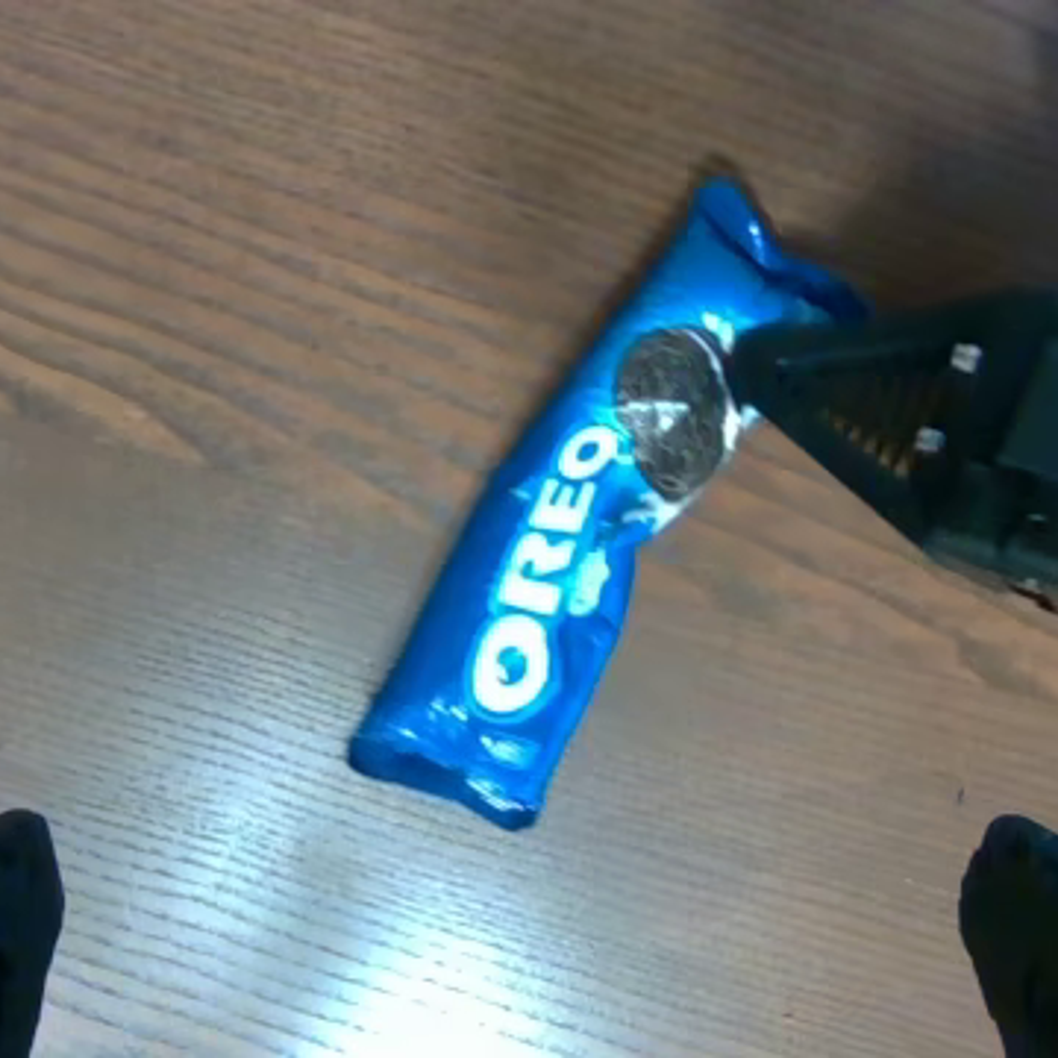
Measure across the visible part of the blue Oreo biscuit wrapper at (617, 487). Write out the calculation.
Real span ≈ 18.9 cm
Opposite edges: (422, 789), (775, 244)
Span in the image = √((775 - 422)² + (789 - 244)²) = 649 px
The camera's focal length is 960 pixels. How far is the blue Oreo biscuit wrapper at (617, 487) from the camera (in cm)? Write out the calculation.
Distance = focal length · real span / span in the image = 960 · 18.9 / 649 = 28.0 cm
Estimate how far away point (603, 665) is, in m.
0.28
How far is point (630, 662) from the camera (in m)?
0.30
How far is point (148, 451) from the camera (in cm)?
29.2
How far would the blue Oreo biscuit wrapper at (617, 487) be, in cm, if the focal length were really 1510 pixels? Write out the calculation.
Distance = focal length · real span / span in the image = 1510 · 18.9 / 649 = 44.0 cm
